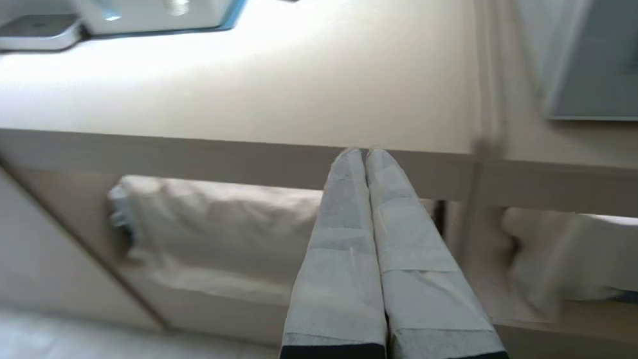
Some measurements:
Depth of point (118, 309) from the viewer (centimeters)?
128.9 centimeters.
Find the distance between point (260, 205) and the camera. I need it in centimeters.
92.4 centimeters.
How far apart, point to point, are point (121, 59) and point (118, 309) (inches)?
33.1 inches.
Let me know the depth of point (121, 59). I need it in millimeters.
782 millimeters.
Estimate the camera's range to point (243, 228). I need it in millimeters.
953 millimeters.
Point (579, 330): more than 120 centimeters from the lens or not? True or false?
False.
